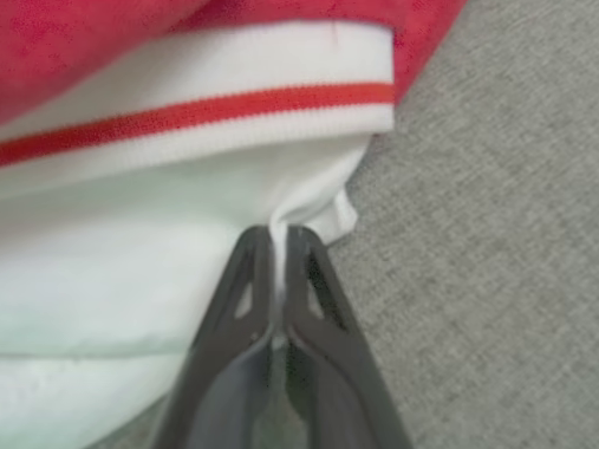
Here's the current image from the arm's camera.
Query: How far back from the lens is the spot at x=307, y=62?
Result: 8.8cm
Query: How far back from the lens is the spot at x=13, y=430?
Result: 7.9cm
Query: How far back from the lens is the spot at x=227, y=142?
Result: 8.3cm
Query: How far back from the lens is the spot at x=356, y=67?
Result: 9.2cm
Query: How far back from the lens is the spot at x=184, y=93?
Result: 8.2cm
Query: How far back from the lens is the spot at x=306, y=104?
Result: 8.8cm
